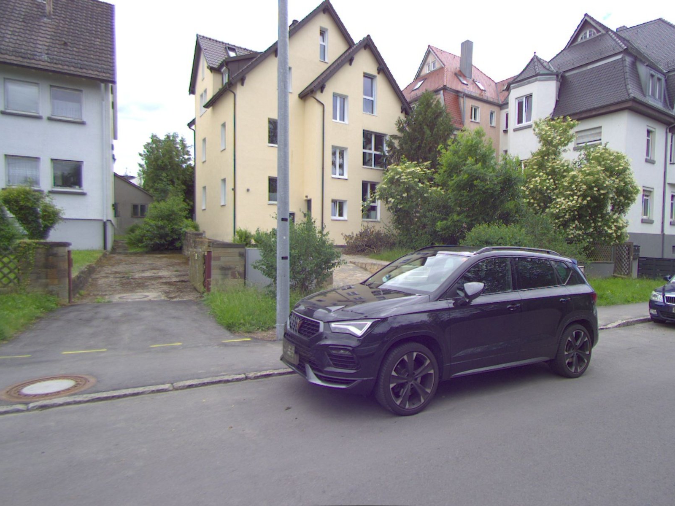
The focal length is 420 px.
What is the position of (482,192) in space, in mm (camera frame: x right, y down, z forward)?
(5318, -2148, 14872)

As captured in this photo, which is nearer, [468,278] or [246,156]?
[468,278]

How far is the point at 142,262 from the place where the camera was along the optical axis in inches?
582

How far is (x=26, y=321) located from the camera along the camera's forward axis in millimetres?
7116

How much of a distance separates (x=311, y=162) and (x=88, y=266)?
41.3 feet

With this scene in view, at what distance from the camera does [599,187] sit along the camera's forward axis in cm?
1735

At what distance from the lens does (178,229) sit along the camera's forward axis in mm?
19547

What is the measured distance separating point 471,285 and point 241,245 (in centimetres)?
772

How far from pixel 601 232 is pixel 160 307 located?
18.2m

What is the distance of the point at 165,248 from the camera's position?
19013 millimetres

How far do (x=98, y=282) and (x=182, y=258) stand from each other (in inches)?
166

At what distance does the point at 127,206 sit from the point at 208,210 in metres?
9.65

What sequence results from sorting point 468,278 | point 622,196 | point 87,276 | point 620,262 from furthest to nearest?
1. point 620,262
2. point 622,196
3. point 87,276
4. point 468,278

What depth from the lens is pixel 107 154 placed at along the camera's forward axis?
60.4 feet

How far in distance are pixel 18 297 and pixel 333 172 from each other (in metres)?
16.8

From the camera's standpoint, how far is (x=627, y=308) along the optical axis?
10.0m

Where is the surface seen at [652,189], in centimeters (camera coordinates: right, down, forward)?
(1867, -363, 2343)

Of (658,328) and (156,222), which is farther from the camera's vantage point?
(156,222)

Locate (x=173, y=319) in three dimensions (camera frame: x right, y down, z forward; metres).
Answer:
(-2.86, 1.12, 7.50)

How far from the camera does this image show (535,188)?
19.1 m

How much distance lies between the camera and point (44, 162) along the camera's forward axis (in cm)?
1747

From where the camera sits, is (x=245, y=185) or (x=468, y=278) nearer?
(x=468, y=278)

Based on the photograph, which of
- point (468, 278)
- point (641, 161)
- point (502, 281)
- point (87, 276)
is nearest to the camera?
point (468, 278)
